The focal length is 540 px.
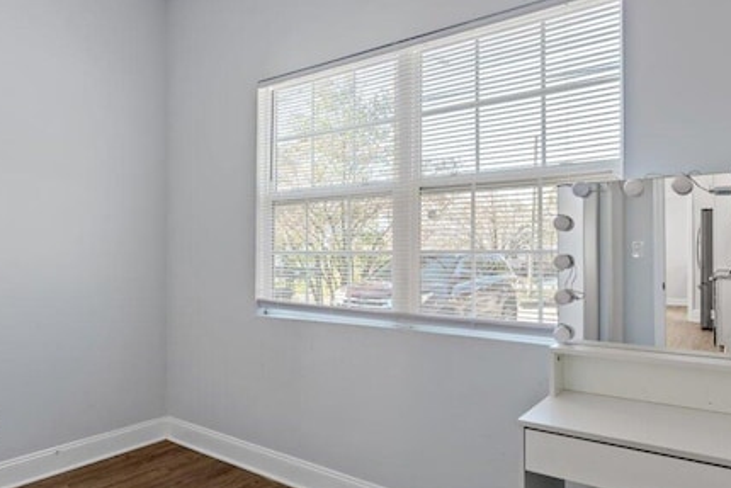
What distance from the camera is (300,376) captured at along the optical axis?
2.84 m

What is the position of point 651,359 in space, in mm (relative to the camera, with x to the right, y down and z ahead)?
(911, 369, 1747)

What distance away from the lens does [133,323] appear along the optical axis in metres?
3.42

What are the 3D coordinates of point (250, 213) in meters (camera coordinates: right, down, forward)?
(-0.66, -0.17, 3.12)

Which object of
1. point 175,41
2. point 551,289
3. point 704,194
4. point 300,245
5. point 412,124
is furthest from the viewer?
point 175,41

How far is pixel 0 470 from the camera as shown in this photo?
275cm

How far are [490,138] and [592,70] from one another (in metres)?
0.44

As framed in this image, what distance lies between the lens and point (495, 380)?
2.17 metres

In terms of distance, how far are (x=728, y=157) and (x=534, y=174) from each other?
62 centimetres

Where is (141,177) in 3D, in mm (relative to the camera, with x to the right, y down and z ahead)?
(-1437, -425, 3472)

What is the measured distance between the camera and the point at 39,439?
9.62ft

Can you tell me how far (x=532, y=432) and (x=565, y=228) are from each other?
0.75m

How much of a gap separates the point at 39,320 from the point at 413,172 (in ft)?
7.21

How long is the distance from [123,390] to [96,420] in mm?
230

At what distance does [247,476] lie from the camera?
2958 mm

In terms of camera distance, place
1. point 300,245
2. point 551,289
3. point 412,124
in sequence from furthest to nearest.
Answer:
point 300,245 → point 412,124 → point 551,289

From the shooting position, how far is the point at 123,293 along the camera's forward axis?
336cm

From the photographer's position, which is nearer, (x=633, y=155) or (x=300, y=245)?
(x=633, y=155)

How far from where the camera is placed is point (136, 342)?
3.44 metres

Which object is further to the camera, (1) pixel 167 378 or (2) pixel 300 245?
(1) pixel 167 378

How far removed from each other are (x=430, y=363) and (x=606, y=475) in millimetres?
981

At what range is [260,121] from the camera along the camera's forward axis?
307 centimetres
